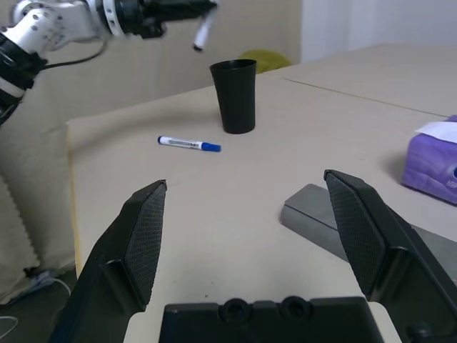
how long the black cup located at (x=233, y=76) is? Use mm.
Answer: 134 millimeters
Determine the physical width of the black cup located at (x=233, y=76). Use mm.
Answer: 66 millimeters
